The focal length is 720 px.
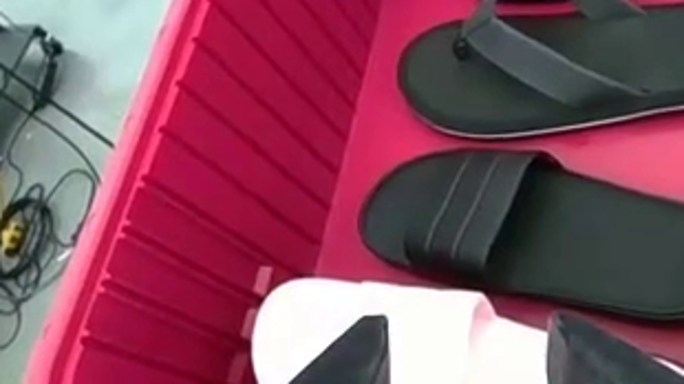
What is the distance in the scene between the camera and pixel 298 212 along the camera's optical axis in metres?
0.559

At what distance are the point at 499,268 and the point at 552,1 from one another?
248 mm

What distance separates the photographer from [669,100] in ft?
1.571

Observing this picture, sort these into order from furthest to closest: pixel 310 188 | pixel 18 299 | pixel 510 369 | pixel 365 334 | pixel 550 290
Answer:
1. pixel 18 299
2. pixel 310 188
3. pixel 550 290
4. pixel 510 369
5. pixel 365 334

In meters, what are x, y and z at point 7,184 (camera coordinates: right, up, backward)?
(-1.131, 0.024, -2.530)

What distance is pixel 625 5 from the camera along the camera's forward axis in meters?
0.519

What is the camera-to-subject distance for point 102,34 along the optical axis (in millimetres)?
2636

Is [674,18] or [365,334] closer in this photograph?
[365,334]

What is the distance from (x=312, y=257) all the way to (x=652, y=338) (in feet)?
0.860

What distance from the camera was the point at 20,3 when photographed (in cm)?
307.5

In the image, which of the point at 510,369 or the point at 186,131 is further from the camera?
the point at 186,131

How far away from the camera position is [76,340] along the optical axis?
0.392 metres

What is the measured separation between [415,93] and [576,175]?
165 mm

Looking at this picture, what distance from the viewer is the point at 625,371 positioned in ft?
0.261

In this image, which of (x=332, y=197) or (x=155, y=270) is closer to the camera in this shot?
(x=155, y=270)

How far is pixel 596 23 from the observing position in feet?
1.759

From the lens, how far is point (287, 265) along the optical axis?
546 mm

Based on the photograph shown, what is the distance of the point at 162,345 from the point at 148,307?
0.027 meters

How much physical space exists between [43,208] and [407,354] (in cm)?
221.0

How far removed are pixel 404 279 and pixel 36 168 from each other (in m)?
2.226

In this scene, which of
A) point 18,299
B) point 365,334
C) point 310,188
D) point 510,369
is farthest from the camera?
point 18,299

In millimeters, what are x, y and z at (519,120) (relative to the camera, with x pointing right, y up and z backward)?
(136, 54, -535)

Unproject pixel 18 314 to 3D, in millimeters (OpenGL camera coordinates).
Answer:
(-955, -367, -2194)
